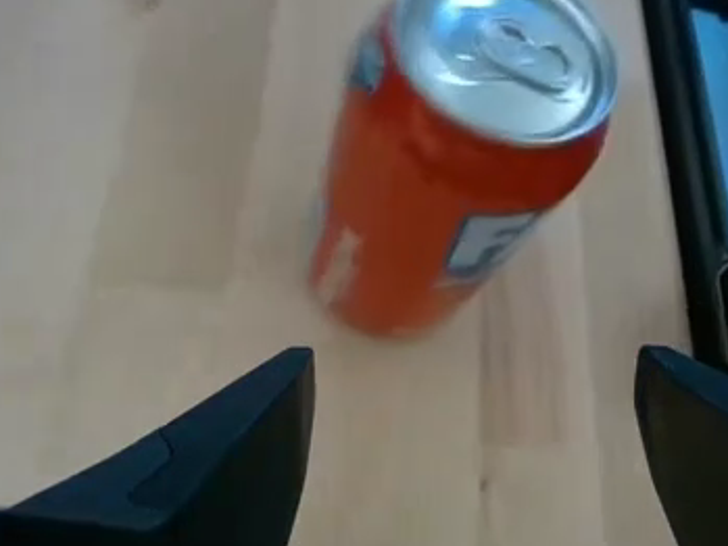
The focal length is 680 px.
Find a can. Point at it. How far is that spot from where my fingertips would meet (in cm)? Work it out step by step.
Where the fingertips would meet: pixel (469, 375), depth ≈ 11.0 cm
Can: pixel (480, 86), depth ≈ 14.6 cm
Ahead = object depth − fingertip depth = 14.6 − 11.0 = 3.6 cm
Right of the fingertips ≈ 0.6 cm
Down from the fingertips ≈ -5.6 cm
Distance = √(ahead² + right² + down²) = √(3.6² + 0.6² + (-5.6)²) = 6.7 cm
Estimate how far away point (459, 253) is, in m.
0.18
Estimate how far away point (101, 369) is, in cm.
21.8
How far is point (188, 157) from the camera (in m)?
0.26
